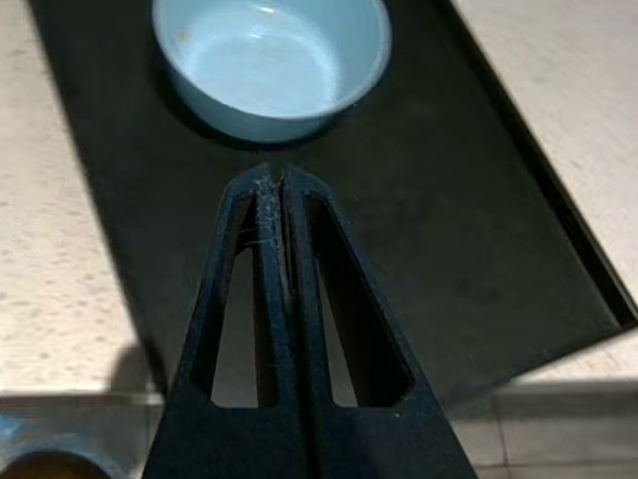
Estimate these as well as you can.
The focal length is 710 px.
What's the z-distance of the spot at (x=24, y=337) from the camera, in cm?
The depth is 31.7 cm.
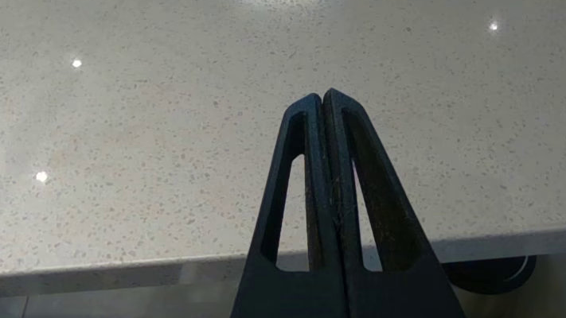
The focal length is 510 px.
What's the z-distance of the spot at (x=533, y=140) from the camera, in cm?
The depth is 39.4 cm.
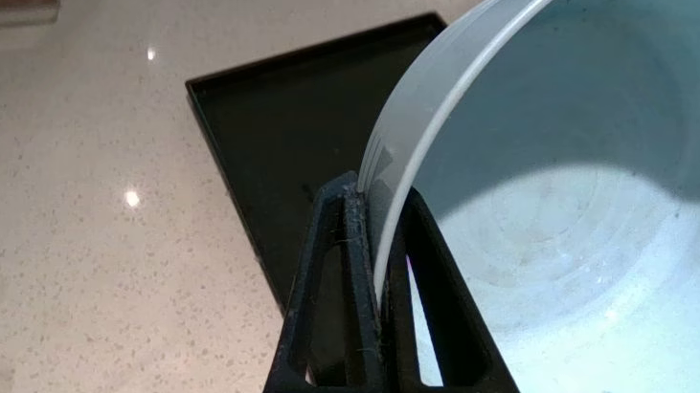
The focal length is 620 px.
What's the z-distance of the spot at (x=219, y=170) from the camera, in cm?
The depth is 47.9 cm.
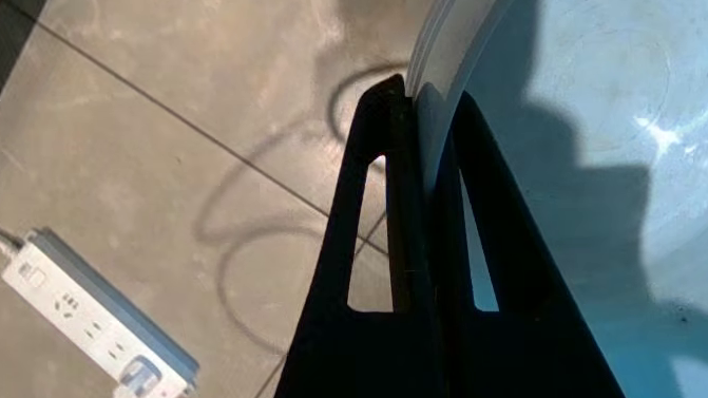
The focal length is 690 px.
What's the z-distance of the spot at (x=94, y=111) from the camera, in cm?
The depth is 66.8 cm.
